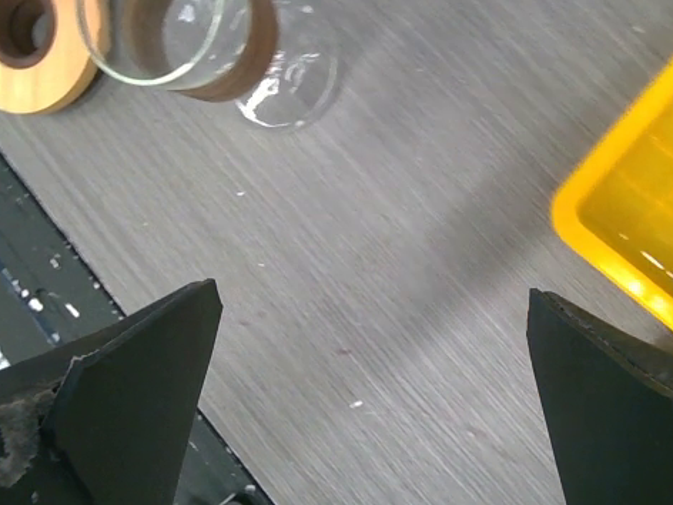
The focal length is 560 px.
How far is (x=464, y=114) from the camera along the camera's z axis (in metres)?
0.33

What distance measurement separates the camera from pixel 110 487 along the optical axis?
0.10m

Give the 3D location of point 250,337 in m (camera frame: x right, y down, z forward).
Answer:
(-0.058, 0.058, 0.389)

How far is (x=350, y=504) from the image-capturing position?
1.244 feet

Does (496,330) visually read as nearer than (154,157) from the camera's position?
Yes

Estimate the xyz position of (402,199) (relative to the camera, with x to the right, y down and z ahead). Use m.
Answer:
(0.042, -0.033, 0.345)

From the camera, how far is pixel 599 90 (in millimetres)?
302

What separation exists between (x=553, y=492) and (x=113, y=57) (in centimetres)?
33.5

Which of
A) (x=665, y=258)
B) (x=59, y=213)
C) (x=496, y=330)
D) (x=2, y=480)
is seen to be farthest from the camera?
(x=59, y=213)

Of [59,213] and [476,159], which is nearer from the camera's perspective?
[476,159]

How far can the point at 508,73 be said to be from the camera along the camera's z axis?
0.32 metres

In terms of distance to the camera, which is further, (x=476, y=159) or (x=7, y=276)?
(x=7, y=276)

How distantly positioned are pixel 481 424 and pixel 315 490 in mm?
124

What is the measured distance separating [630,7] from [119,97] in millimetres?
335

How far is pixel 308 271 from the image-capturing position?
1.215 ft

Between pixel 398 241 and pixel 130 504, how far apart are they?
26.0cm

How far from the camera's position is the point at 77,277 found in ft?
1.41

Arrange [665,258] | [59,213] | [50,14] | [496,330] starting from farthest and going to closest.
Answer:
[59,213]
[50,14]
[496,330]
[665,258]

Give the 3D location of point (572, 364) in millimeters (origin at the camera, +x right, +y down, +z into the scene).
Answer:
(49, 23, 113)

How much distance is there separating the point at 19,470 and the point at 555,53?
31.9cm

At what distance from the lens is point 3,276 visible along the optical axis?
44.9 cm

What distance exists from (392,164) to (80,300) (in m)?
0.26

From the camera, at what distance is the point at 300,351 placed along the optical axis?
1.241 feet
